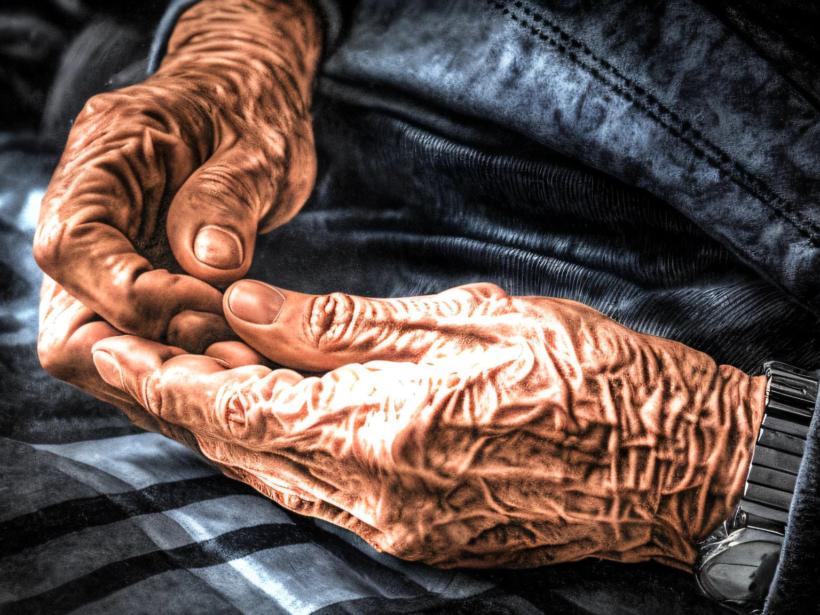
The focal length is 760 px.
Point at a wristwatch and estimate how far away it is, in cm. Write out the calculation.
Position in the image: (763, 497)
Endpoints: (726, 606), (801, 370)
Size in the image = √((801 − 726)² + (606 − 370)²) = 248 px
Actual size ≈ 6.3 cm
Depth = focal length × actual size / size in the image = 760 × 6.3 / 248 = 19.3 cm
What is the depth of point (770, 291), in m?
0.213
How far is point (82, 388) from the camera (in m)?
0.228
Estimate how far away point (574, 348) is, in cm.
19.7
